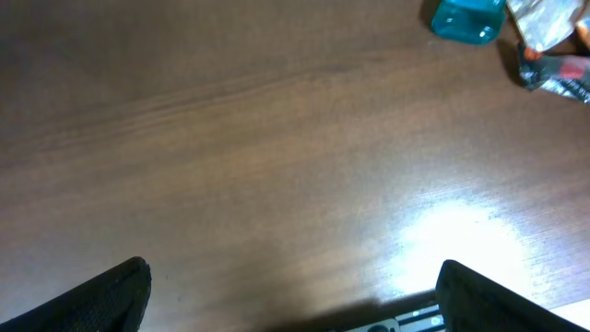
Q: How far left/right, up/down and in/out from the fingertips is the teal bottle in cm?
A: 21.7 cm right; 8.3 cm up; 34.2 cm forward
